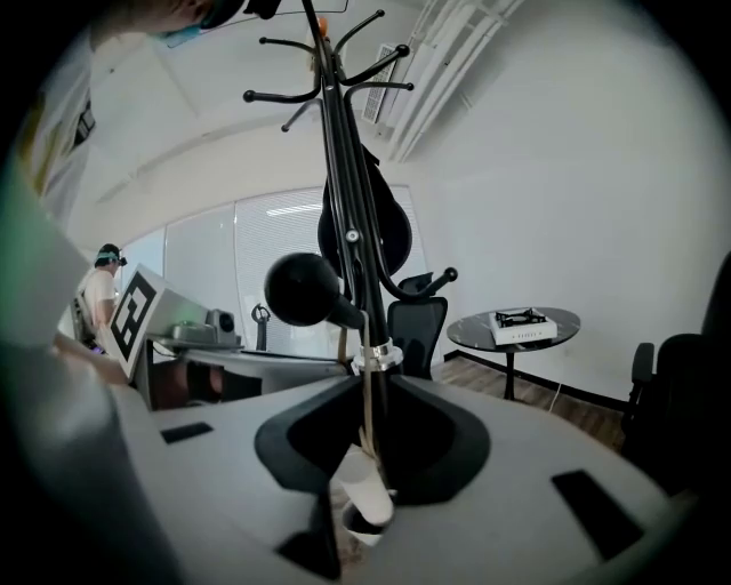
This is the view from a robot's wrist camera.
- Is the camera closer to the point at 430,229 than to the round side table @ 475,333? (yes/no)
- no
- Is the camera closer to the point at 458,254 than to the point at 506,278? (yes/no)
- no
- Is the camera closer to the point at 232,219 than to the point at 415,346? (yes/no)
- no
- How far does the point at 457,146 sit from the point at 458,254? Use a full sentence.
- A straight line from the point at 458,254 to the point at 457,146 would be 121 centimetres long.
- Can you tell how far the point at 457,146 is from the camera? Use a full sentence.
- The point at 457,146 has a depth from the camera of 143 centimetres.
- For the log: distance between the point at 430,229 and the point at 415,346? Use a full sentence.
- The vector from the point at 430,229 to the point at 415,346 has a length of 163 centimetres.
